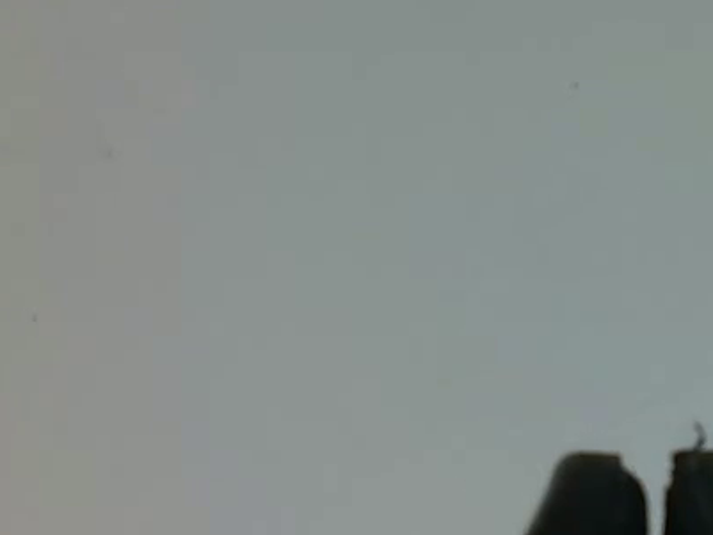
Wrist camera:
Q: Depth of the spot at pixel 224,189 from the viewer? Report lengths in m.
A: 0.474 m.
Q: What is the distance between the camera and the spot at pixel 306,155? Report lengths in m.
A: 0.464 m.
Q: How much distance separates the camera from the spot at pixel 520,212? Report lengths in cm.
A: 43.1 cm.
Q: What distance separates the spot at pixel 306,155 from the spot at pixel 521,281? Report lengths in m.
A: 0.077 m.
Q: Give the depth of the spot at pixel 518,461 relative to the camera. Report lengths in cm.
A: 42.1 cm.
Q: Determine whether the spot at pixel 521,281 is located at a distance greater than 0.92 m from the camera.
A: No.
